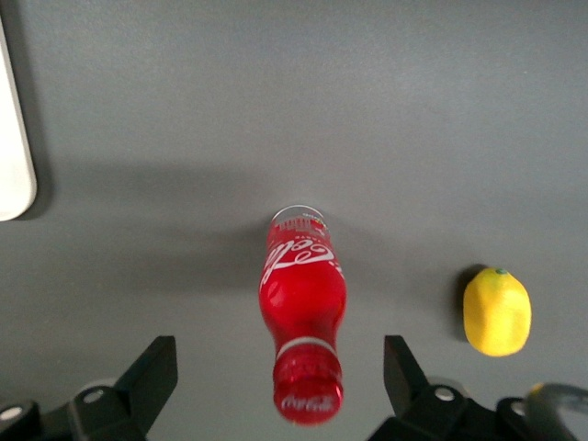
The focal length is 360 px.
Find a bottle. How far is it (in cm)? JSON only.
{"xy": [302, 325], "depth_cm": 16.6}
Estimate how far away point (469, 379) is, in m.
0.362
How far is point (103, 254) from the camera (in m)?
0.306
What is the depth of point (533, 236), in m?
0.314
